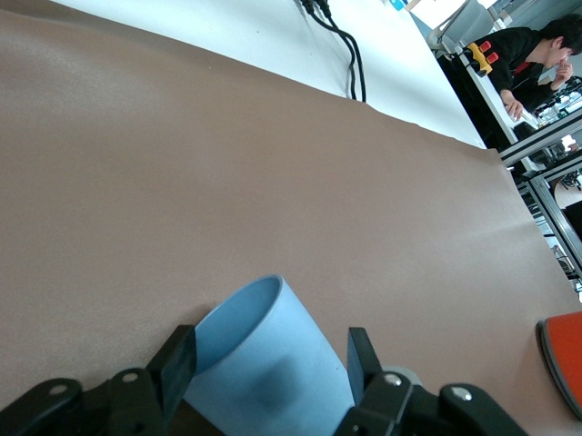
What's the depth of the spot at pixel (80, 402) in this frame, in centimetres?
10.5 centimetres
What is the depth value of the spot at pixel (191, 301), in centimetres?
22.4 centimetres
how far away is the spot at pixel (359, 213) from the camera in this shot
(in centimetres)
40.3 centimetres
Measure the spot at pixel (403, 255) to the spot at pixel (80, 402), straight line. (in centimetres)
37.5 centimetres
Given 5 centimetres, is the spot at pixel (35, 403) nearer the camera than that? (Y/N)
N
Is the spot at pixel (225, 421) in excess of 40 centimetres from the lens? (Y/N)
N
